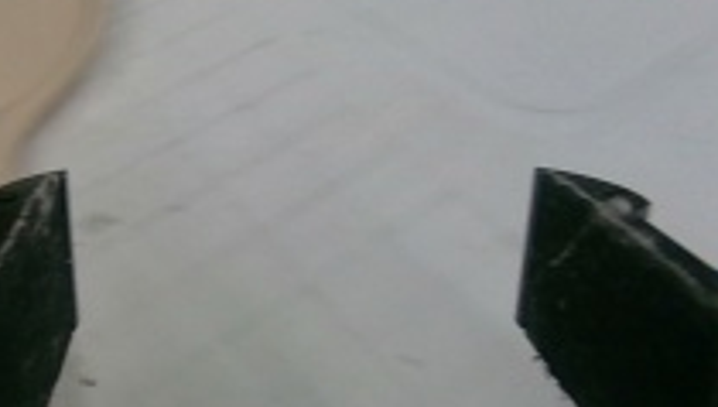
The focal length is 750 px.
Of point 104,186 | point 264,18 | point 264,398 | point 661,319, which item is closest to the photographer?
point 661,319

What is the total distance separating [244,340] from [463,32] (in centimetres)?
12.9

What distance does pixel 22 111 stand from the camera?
20.2 centimetres

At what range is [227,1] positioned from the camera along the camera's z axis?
0.245m

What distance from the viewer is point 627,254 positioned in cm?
8.3

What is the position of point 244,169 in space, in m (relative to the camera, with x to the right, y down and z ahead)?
(-0.031, -0.009, 0.199)

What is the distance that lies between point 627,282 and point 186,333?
0.108m

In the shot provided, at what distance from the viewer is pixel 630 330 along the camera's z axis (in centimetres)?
8.3

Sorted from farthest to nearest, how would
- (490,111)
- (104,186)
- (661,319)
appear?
(490,111)
(104,186)
(661,319)

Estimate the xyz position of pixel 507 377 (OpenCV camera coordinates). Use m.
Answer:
(0.031, 0.037, 0.169)

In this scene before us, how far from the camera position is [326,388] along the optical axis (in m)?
0.162

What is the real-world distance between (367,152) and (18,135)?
9.8 centimetres

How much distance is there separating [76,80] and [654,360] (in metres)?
0.185

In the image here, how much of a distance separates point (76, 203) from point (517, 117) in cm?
12.5

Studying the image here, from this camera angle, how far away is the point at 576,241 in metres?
0.090

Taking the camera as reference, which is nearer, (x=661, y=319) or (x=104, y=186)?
(x=661, y=319)

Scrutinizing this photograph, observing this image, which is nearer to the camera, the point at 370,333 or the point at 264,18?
the point at 370,333

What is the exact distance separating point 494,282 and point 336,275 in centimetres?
3.7

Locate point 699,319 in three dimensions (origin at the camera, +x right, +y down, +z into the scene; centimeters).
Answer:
(3.1, 1.1, 7.5)

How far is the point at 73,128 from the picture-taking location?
20.3cm

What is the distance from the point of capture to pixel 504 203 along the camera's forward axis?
200mm

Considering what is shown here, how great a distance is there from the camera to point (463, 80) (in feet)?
0.752

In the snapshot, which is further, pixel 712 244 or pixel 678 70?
pixel 678 70
